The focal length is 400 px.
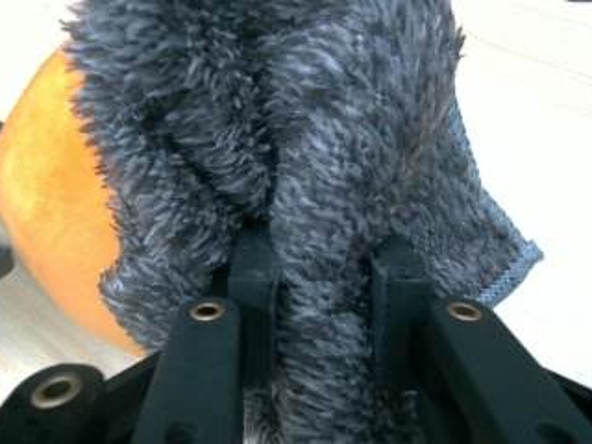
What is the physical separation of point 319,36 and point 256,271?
4.5 centimetres

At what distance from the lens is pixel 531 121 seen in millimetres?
213

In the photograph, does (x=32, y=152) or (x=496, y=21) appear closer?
(x=32, y=152)

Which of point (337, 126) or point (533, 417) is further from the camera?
point (337, 126)

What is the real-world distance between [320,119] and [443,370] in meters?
0.05

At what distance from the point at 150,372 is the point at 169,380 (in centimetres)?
1.5

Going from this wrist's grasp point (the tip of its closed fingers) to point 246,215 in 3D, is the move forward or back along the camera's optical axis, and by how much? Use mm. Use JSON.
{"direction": "back", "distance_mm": 23}

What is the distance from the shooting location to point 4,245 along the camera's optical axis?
0.20m

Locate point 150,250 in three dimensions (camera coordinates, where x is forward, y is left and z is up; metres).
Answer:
(0.081, 0.030, -0.006)

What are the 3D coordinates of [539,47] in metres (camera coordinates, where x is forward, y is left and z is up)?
(0.234, -0.139, 0.100)

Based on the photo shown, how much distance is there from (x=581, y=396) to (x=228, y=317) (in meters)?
0.06

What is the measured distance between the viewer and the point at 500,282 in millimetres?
126

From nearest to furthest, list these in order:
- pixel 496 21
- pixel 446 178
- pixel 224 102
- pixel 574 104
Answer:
pixel 224 102
pixel 446 178
pixel 574 104
pixel 496 21

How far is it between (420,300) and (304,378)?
28 mm

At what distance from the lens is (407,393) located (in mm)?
85

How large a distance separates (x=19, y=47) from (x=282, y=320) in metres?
0.30

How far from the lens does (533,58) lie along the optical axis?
0.757 feet

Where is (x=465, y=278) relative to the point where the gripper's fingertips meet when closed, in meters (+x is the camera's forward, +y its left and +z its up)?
(0.007, -0.046, -0.010)

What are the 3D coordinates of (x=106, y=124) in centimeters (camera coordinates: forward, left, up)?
(7.2, 3.5, 1.8)

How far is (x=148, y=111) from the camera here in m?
0.07

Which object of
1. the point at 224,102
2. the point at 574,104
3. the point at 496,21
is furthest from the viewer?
the point at 496,21

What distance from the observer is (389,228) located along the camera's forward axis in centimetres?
9.0

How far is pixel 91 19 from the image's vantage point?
0.07 meters

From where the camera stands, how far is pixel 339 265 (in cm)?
8.0

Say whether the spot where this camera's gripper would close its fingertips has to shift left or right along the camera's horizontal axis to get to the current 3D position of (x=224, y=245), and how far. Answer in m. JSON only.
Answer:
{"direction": "left", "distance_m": 0.019}

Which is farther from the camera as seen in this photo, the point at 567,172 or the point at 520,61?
the point at 520,61

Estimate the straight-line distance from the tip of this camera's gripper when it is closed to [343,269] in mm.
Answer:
33
